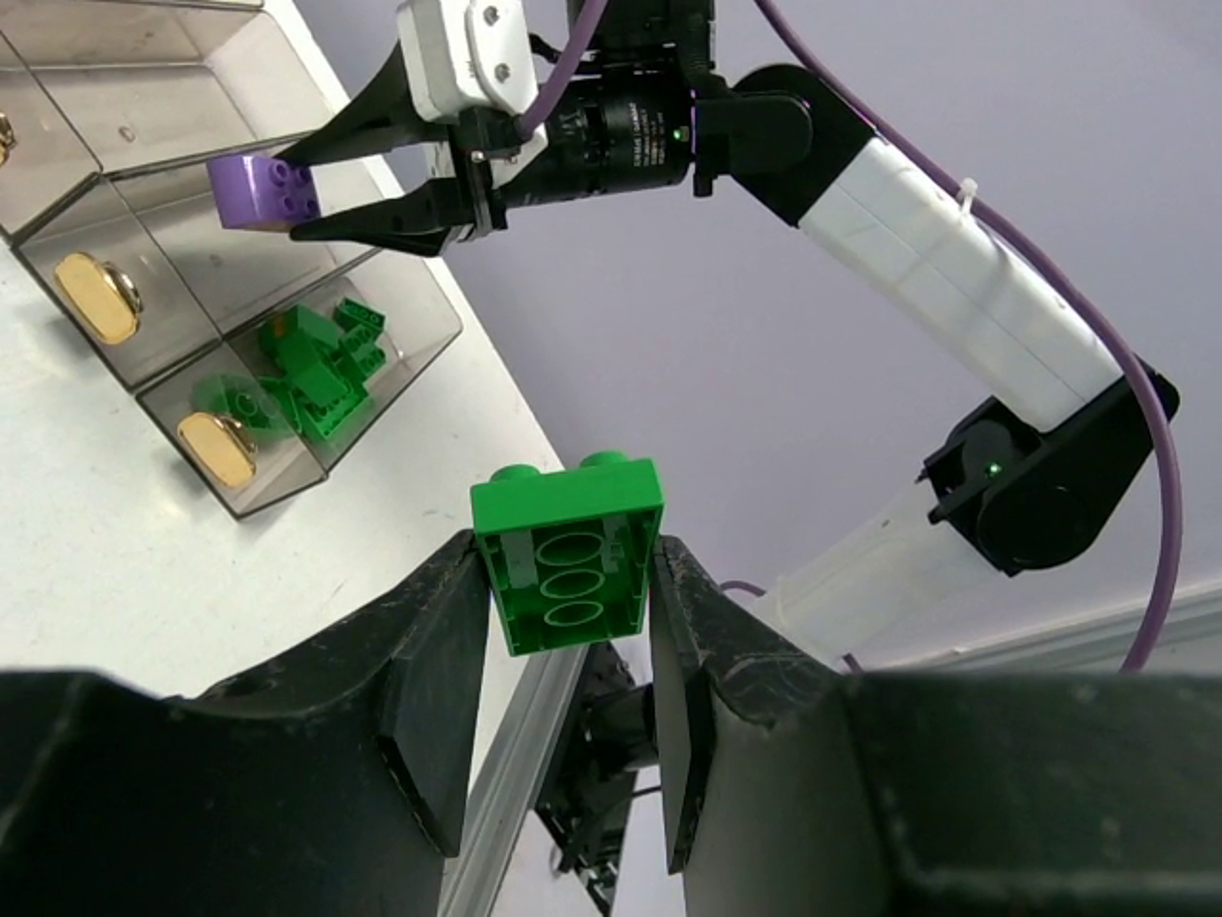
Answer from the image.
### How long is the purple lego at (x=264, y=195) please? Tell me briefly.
Approximately 50 mm.

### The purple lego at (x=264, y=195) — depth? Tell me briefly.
Somewhere near 362 mm.

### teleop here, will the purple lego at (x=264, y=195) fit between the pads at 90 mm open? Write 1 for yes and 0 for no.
1

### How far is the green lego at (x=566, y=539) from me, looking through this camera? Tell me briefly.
138 mm.

